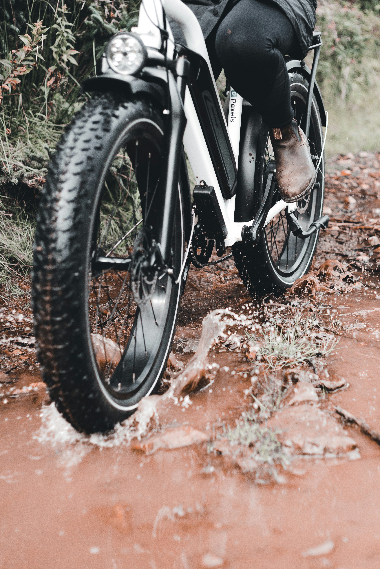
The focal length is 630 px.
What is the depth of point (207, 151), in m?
1.599
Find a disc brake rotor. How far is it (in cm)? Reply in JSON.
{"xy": [143, 268], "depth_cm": 134.5}
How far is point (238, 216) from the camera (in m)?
1.768
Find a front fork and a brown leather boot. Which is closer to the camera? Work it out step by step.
Front fork: at (173, 152), depth ≈ 136.6 cm
Brown leather boot: at (292, 162), depth ≈ 181.4 cm
Depths: 136.6 < 181.4
Closer: front fork
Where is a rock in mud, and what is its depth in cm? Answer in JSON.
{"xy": [310, 432], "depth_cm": 132.1}
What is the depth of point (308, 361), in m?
1.585
